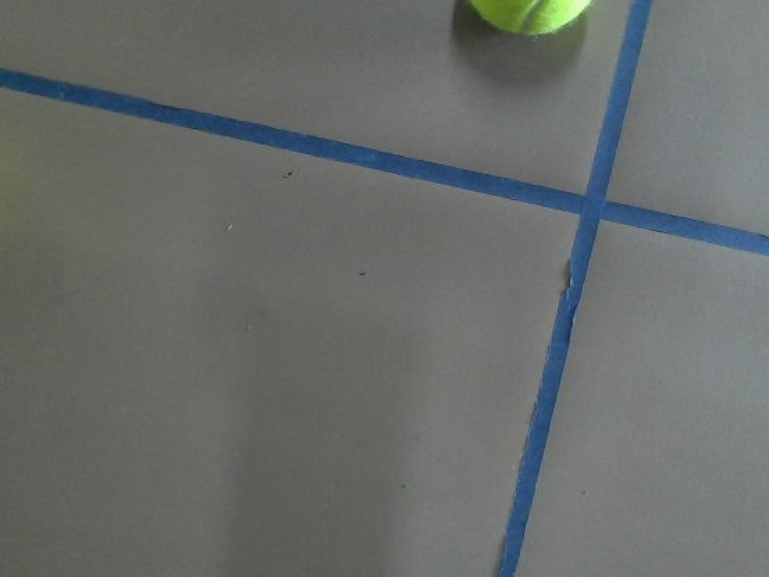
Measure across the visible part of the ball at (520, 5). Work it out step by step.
Actual size ≈ 5.3 cm
Edges: (473, 5), (588, 5)
Size in pixels = 588 - 473 = 115 px
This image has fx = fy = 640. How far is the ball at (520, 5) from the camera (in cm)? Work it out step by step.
Distance = focal length × actual size / size in pixels = 640 × 5.3 / 115 = 29.5 cm
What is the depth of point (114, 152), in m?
0.343
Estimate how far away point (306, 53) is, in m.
0.337
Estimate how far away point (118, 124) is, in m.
0.343
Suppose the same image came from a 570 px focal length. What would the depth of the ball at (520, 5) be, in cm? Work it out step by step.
Distance = focal length × actual size / size in pixels = 570 × 5.3 / 115 = 26.3 cm
